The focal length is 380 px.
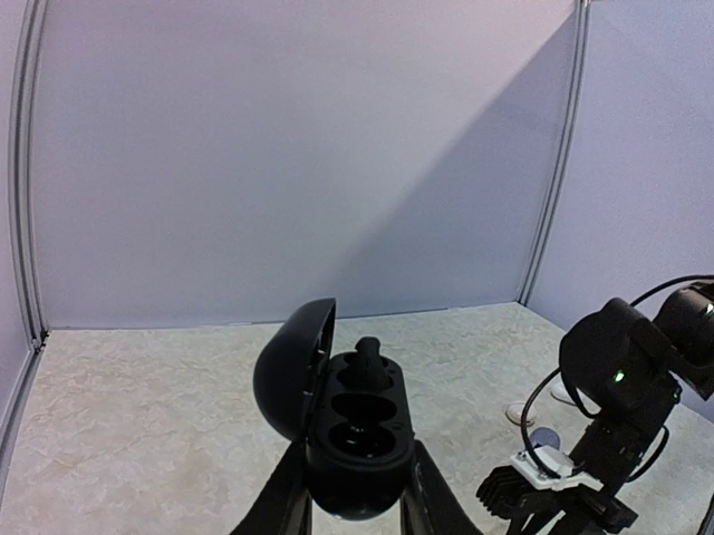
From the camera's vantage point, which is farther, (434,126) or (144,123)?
(434,126)

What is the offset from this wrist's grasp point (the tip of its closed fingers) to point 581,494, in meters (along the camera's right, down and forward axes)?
(0.166, 0.117, 0.114)

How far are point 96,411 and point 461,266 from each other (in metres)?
0.800

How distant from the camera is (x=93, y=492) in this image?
26.9 centimetres

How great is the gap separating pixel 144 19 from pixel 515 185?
34.49 inches

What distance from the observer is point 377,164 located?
69.6 cm

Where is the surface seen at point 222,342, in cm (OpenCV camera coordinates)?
(-21.6, 13.3, 59.0)

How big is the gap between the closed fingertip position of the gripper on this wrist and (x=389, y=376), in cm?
2.6

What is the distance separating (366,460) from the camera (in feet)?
0.232

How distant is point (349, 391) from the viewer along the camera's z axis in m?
0.095

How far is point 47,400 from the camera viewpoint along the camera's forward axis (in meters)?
0.356

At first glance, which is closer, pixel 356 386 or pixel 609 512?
pixel 356 386

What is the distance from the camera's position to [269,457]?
38.4 cm

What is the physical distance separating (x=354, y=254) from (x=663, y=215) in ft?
2.412

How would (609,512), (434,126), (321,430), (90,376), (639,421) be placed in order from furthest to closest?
(434,126) > (90,376) > (639,421) > (609,512) > (321,430)

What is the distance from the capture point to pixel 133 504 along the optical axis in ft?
0.901

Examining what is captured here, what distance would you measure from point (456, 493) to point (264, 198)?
522mm

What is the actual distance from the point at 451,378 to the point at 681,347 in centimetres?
43.4

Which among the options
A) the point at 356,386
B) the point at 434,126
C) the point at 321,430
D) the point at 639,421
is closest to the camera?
the point at 321,430

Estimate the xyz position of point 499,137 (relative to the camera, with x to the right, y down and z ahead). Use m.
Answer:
(0.339, -0.291, 0.811)

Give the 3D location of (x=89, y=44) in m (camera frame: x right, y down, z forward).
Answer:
(-0.389, -0.322, 0.402)

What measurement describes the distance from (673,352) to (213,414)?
48.1 cm

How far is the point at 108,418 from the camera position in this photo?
36.9cm

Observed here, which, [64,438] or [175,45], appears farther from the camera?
[175,45]

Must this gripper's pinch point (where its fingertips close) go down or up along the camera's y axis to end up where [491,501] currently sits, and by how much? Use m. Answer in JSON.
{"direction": "down", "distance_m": 0.101}

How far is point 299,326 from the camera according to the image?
105 mm

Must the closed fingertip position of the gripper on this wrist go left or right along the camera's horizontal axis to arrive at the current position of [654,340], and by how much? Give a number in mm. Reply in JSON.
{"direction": "right", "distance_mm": 203}
